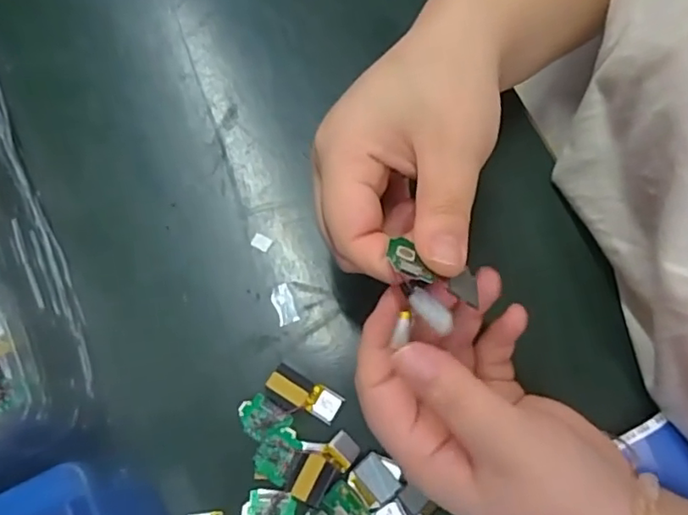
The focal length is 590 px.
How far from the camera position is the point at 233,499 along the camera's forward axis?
286 mm

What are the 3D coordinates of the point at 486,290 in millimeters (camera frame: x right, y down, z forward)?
(62, 15, 256)

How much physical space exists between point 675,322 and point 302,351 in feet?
0.560

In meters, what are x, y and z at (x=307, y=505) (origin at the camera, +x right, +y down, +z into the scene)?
(-0.017, 0.118, 0.278)

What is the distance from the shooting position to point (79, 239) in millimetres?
321

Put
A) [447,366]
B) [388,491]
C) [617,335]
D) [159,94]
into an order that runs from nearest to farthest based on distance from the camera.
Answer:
[447,366]
[388,491]
[617,335]
[159,94]

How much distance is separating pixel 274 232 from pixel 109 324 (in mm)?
98

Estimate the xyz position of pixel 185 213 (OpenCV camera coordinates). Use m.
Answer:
(-0.088, -0.025, 0.325)

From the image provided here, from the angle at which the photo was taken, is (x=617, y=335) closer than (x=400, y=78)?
No

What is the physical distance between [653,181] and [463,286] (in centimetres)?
10.6

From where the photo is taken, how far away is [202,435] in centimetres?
29.5

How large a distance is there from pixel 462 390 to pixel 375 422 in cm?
4.7

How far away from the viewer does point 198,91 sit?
1.142ft

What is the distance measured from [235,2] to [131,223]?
15.6 centimetres

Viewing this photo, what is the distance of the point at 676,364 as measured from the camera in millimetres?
247

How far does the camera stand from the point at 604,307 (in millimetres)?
322

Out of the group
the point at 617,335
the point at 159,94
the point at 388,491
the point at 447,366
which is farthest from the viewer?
the point at 159,94

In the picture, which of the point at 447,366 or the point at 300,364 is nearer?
the point at 447,366

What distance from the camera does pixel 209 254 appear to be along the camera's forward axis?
0.317 metres

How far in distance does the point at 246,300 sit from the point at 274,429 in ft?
0.221

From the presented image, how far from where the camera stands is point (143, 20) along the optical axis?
365 mm

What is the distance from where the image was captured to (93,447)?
285mm

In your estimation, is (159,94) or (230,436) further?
(159,94)
